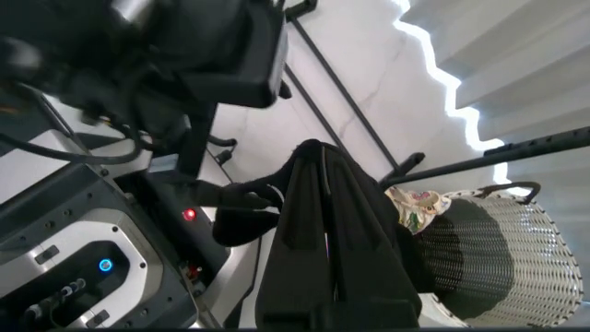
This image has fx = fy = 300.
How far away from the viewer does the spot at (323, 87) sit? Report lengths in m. 1.105 meters
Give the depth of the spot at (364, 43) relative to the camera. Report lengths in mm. 1175 millimeters
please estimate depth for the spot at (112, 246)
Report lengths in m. 0.398 meters
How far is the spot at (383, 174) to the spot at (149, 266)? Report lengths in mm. 900 millimeters
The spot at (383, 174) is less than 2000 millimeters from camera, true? yes
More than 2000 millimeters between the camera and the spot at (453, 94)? no
